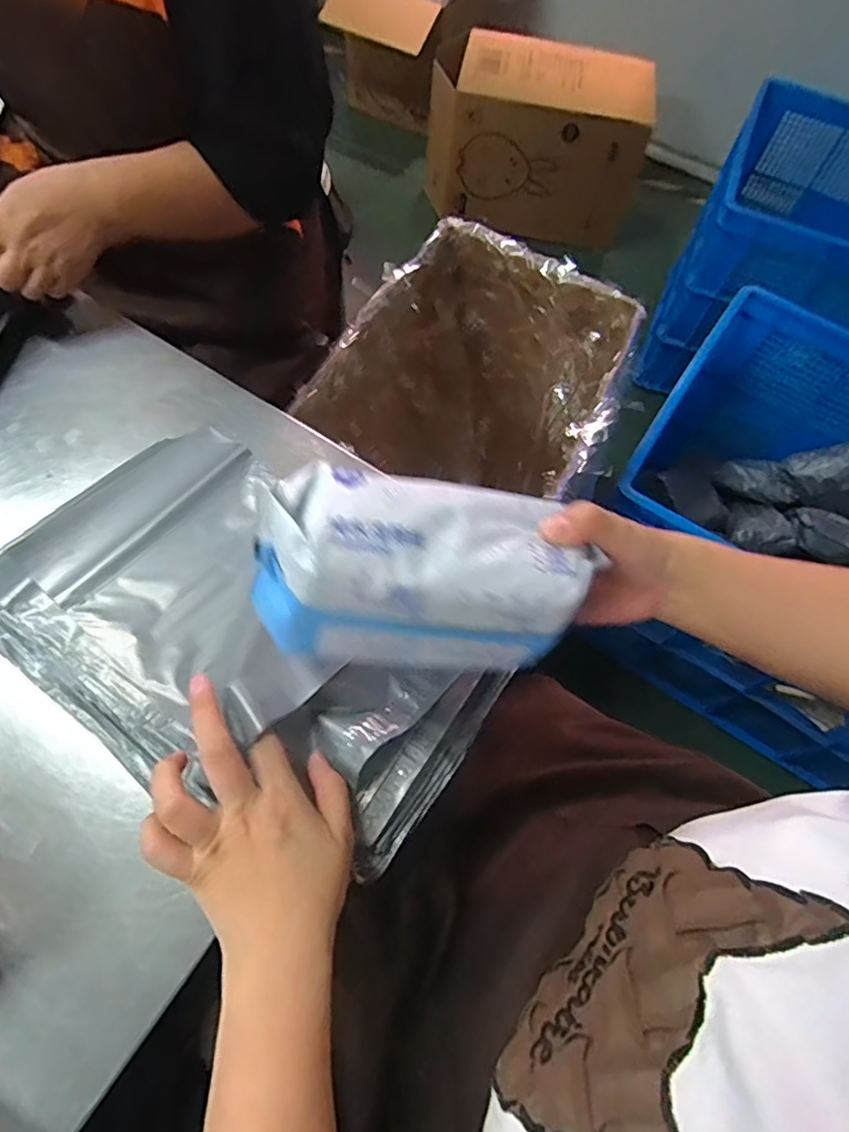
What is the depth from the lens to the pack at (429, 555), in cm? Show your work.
Edge pixels: (255, 510), (606, 559)
Actual size across the view ≈ 20.2 cm
Size in pixels = √((606 - 255)² + (559 - 510)²) = 354 px
Focal length ≈ 590 px
Distance from the camera = focal length × actual size / size in pixels = 590 × 20.2 / 354 = 33.7 cm
